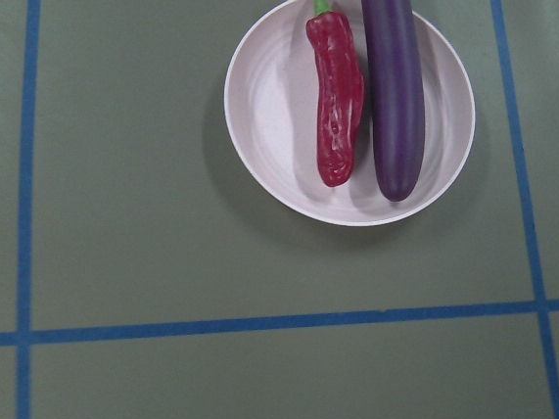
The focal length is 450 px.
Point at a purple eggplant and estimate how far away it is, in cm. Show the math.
Pixel: (397, 108)
Edge pixels: (372, 101), (423, 97)
Size in pixels = √((423 - 372)² + (101 - 97)²) = 51 px
Real size ≈ 3.9 cm
Distance = focal length × real size / size in pixels = 450 × 3.9 / 51 = 34.4 cm
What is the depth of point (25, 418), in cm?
32.3
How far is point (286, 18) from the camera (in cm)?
37.1
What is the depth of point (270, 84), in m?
0.38
